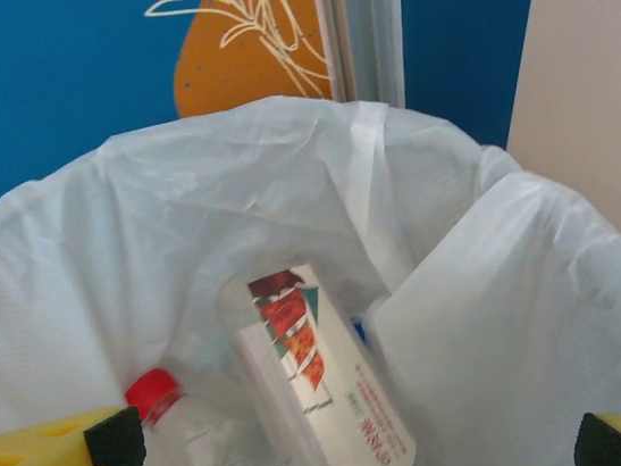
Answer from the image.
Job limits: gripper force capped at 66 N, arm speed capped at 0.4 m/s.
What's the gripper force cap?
The gripper force is capped at 66 N.
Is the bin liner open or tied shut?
The bin liner is open.
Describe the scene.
The camera looks into a bin lined with a white plastic bag, holding a clear bottle and a carton-like package with food pictures on it. Behind the bin is a blue surface with an orange shape and pale scribbled lines. Yellow and black gripper parts show at the lower edges.
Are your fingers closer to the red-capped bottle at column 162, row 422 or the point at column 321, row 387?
The point at column 321, row 387.
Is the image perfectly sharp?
No, it looks a little soft and grainy.
